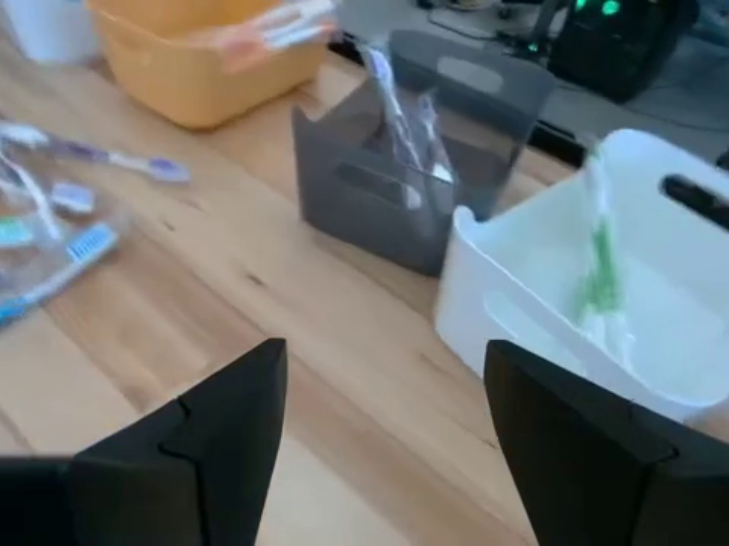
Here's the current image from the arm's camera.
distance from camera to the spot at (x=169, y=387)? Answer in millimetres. 252mm.
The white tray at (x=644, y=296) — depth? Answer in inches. The camera is 14in from the white tray at (x=644, y=296).
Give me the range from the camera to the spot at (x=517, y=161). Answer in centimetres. Around 43cm.
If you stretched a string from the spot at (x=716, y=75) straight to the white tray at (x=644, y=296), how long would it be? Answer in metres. It comes to 3.11m.
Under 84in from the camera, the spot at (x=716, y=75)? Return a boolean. false
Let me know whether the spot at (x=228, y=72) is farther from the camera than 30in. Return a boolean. false
